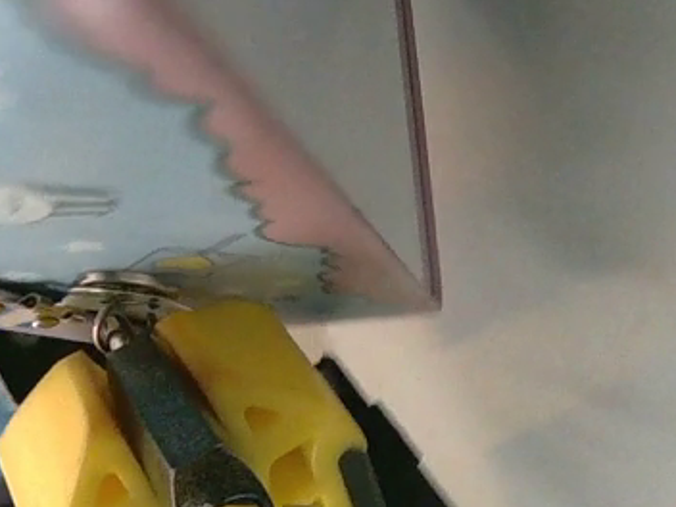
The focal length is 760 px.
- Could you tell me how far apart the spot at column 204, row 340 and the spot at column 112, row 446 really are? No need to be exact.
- Roughly 2 centimetres
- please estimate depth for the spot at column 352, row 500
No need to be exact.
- Roughly 13 centimetres
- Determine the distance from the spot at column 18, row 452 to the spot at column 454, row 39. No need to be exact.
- Roughly 16 centimetres
